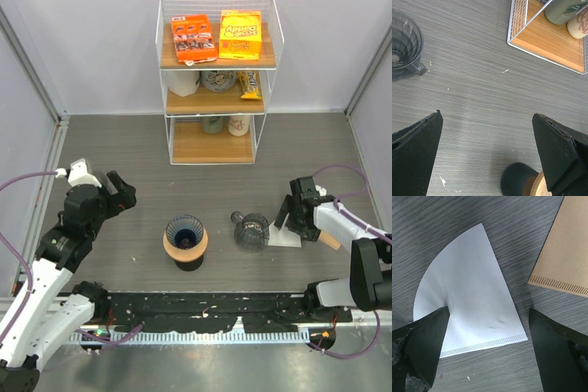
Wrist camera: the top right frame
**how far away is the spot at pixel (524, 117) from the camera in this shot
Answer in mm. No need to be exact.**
Roughly 418 millimetres

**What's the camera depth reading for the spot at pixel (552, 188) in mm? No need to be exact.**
Roughly 105 millimetres

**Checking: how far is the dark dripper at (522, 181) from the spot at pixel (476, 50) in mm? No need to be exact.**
Roughly 311 millimetres

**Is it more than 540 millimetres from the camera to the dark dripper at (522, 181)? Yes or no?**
No

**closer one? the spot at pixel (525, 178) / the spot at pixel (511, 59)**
The spot at pixel (525, 178)

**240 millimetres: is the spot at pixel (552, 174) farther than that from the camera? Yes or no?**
No

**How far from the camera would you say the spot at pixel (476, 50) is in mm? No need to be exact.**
Roughly 400 millimetres

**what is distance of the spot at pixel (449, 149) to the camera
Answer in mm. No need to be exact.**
Roughly 328 millimetres

